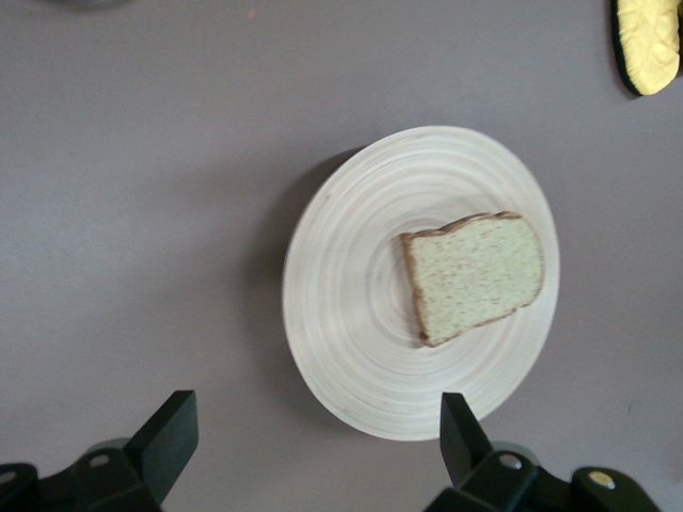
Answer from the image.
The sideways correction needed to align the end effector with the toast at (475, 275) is 6 inches right.
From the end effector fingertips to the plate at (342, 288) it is 9 inches.
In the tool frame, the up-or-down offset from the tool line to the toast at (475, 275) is 1 inch up.
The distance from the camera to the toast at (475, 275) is 16 inches.
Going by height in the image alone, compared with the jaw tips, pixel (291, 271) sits higher.
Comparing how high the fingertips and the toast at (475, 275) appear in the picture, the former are lower.
